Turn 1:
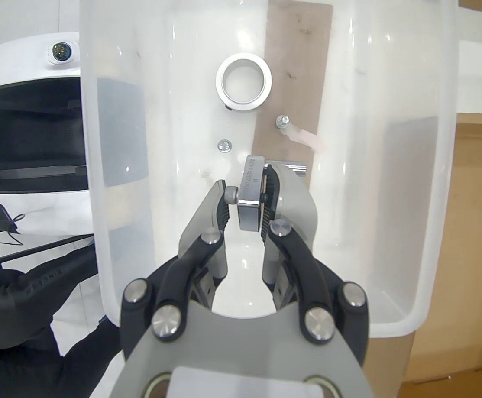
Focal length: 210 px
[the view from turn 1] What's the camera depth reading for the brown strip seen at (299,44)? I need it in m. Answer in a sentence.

The camera is separated from the brown strip seen at (299,44) by 0.176 m.

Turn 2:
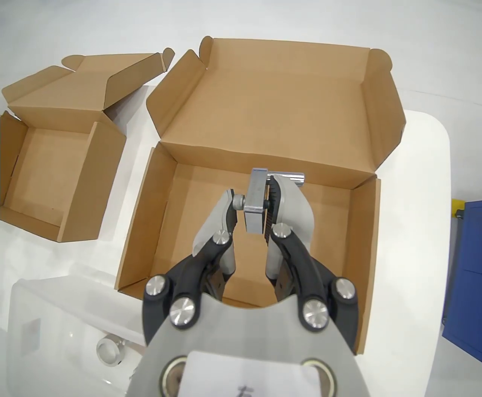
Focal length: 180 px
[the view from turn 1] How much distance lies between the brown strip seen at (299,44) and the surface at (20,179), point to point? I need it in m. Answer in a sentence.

A string stretched from the brown strip seen at (299,44) to the surface at (20,179) would measure 0.814 m.

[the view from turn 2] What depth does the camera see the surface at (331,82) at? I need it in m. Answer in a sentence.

The distance between the lens and the surface at (331,82) is 0.315 m.

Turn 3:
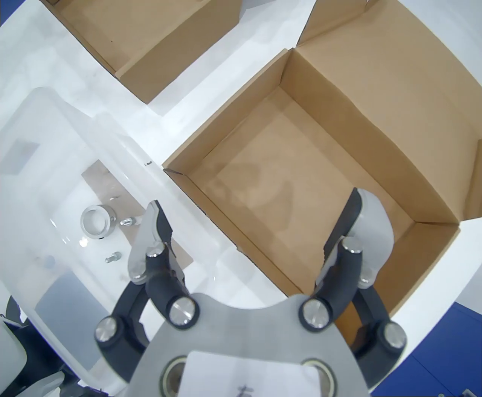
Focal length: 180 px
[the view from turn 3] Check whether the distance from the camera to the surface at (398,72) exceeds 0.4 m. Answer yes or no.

No.

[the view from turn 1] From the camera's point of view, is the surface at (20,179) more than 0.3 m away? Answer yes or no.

Yes.

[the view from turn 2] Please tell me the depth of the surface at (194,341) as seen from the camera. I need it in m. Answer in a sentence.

The range from the camera to the surface at (194,341) is 0.052 m.

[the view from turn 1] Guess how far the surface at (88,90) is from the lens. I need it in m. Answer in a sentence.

The surface at (88,90) sits 0.099 m from the camera.

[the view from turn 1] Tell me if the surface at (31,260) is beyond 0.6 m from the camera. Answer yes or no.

Yes.

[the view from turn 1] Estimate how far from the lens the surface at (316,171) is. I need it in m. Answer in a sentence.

The surface at (316,171) appears at a camera distance of 0.203 m.

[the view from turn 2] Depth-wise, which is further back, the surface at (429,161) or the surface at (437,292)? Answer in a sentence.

In terms of distance to the camera, between the surface at (429,161) and the surface at (437,292) the larger belongs to the surface at (429,161).

